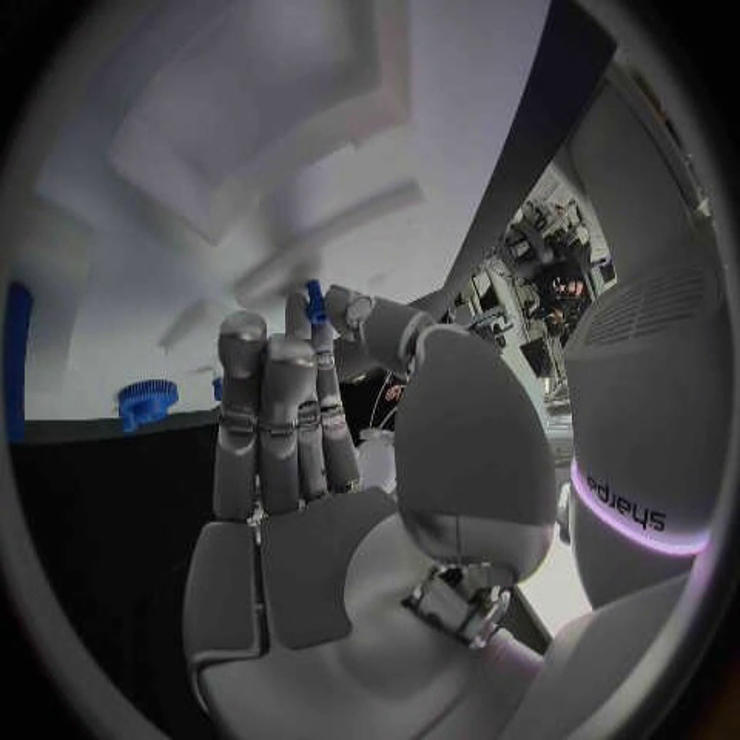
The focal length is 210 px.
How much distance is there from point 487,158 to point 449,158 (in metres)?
0.03

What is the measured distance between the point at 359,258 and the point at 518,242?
8.232 feet

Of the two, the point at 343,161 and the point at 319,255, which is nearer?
the point at 343,161

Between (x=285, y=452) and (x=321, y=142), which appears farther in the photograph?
(x=285, y=452)

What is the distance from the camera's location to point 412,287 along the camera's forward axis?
20.1cm

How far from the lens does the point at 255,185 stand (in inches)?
2.16

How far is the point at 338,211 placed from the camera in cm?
8.3

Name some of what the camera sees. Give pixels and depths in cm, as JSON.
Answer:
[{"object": "small blue peg", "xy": [315, 301], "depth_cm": 11.3}]

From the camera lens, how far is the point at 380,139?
2.27 inches

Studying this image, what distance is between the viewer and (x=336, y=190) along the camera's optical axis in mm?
73

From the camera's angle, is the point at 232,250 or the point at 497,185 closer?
the point at 232,250

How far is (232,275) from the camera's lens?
0.09m

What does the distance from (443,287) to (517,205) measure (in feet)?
0.42

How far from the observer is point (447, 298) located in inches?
11.80

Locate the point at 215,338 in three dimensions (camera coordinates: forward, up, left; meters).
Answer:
(0.126, 0.018, 0.109)

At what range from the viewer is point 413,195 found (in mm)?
89

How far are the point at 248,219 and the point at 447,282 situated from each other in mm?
231

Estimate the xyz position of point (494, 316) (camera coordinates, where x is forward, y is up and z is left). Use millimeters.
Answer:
(1219, 280, -871)
